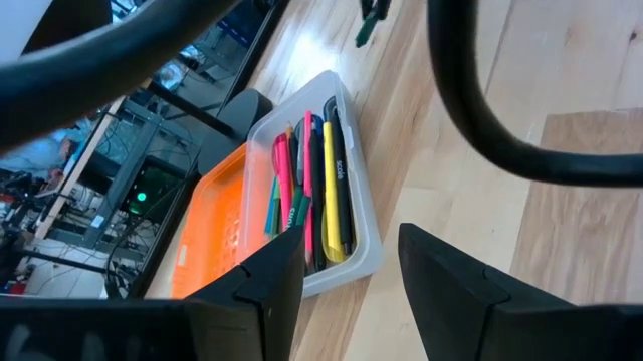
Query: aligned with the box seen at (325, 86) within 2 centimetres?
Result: No
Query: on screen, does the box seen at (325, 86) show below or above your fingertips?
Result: Above
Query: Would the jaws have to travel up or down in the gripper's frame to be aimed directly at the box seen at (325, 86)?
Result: Up
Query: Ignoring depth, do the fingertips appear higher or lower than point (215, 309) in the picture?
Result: Higher
